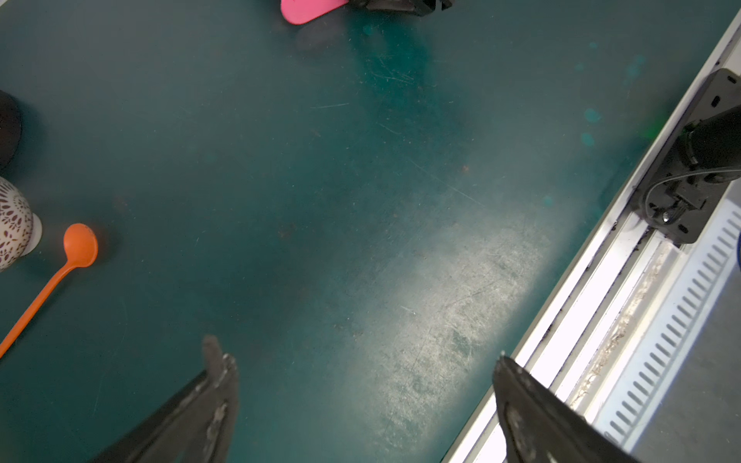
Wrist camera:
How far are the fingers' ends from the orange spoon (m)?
The orange spoon is 0.339 meters away.
